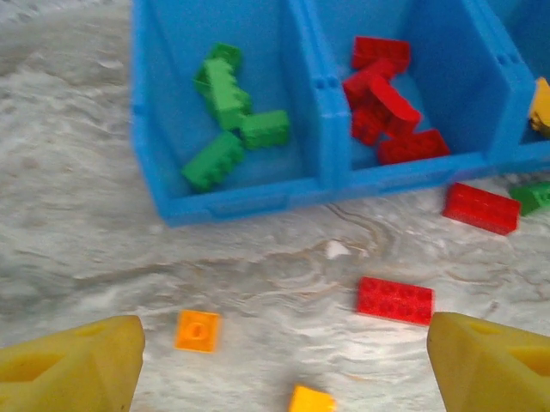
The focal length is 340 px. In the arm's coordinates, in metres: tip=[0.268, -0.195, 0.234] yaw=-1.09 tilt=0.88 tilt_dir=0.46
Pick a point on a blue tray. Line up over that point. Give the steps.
Blue tray: at (468, 79)
Going straight down, the gripper lands at: (278, 353)
Offset right in the image ≈ 0.174 m
Offset up in the image ≈ 0.228 m
Image right, in the arm's axes = (cos(yaw), sin(yaw)) = (cos(-1.09), sin(-1.09)) = (0.462, -0.887)
Image up, in the arm's axes = (-sin(yaw), cos(yaw)) = (0.887, 0.462)
Move = offset right · image right + offset up · image up = 0.174 · (0.462, -0.887) + 0.228 · (0.887, 0.462) = (0.283, -0.049) m
New position = tip + move = (0.268, -0.195) + (0.283, -0.049) = (0.551, -0.244) m
Distance to move = √(0.283² + (-0.049)²) = 0.287 m
Lined up before the move (within 0.02 m)? 0.287 ≥ 0.02, so no
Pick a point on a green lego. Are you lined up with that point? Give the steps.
Green lego: at (209, 167)
Going straight down, the gripper lands at: (278, 353)
Offset right in the image ≈ -0.067 m
Offset up in the image ≈ 0.162 m
Image right, in the arm's axes = (cos(yaw), sin(yaw)) = (cos(-1.09), sin(-1.09)) = (0.462, -0.887)
Image up, in the arm's axes = (-sin(yaw), cos(yaw)) = (0.887, 0.462)
Move = offset right · image right + offset up · image up = -0.067 · (0.462, -0.887) + 0.162 · (0.887, 0.462) = (0.113, 0.134) m
New position = tip + move = (0.268, -0.195) + (0.113, 0.134) = (0.381, -0.061) m
Distance to move = √(0.113² + 0.134²) = 0.175 m
Lined up (within 0.02 m)? 0.175 ≥ 0.02, so no
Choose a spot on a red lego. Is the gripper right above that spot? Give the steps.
Red lego: at (478, 208)
Going straight down, the gripper lands at: (278, 353)
Offset right in the image ≈ 0.193 m
Offset up in the image ≈ 0.128 m
Image right, in the arm's axes = (cos(yaw), sin(yaw)) = (cos(-1.09), sin(-1.09)) = (0.462, -0.887)
Image up, in the arm's axes = (-sin(yaw), cos(yaw)) = (0.887, 0.462)
Move = offset right · image right + offset up · image up = 0.193 · (0.462, -0.887) + 0.128 · (0.887, 0.462) = (0.203, -0.112) m
New position = tip + move = (0.268, -0.195) + (0.203, -0.112) = (0.471, -0.307) m
Distance to move = √(0.203² + (-0.112)²) = 0.232 m
Lined up (within 0.02 m)? 0.232 ≥ 0.02, so no
